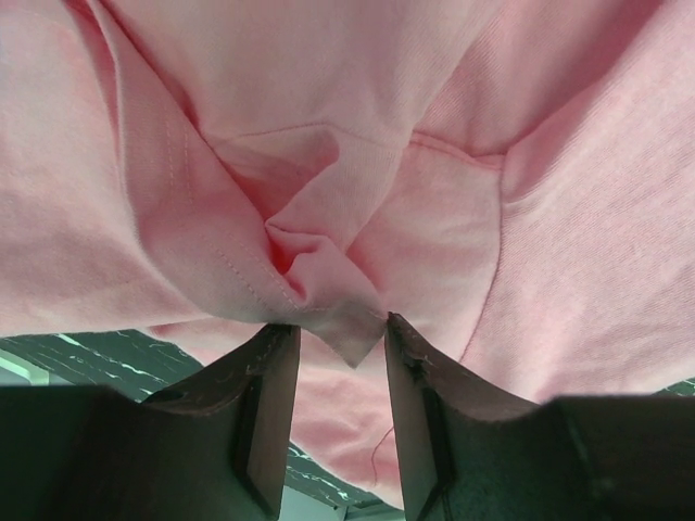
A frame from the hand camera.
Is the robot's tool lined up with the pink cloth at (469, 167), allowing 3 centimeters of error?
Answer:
no
